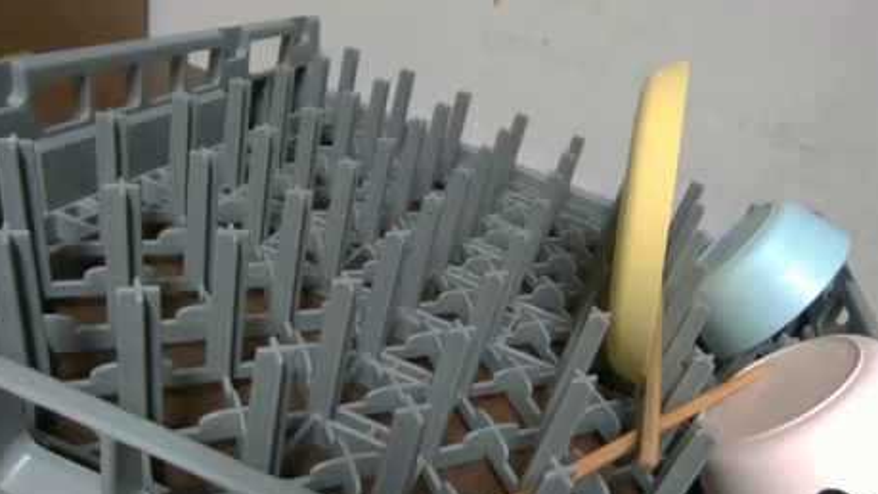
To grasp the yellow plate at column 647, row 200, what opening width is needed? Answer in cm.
Approximately 2.1 cm
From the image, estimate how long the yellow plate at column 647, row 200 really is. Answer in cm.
Approximately 15.6 cm
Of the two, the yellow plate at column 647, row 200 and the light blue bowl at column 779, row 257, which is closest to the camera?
The yellow plate
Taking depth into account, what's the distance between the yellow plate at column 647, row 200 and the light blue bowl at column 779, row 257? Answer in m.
Approximately 0.147 m
